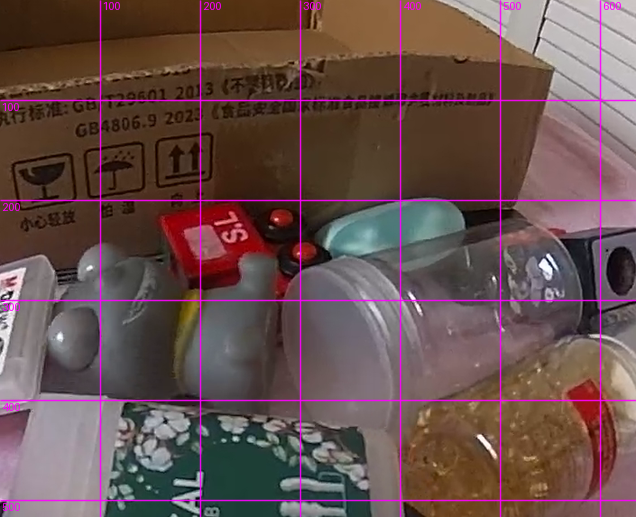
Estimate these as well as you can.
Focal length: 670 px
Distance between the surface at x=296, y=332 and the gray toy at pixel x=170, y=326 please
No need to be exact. ~4 cm.
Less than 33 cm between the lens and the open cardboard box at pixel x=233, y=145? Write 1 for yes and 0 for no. 1
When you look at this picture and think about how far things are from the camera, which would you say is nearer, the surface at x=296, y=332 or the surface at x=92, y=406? The surface at x=92, y=406.
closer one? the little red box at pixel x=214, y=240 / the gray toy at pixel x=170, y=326 The gray toy.
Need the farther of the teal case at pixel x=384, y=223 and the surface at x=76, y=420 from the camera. The teal case at pixel x=384, y=223.
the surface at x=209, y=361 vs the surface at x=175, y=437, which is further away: The surface at x=209, y=361.
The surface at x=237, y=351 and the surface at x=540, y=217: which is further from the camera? The surface at x=540, y=217.
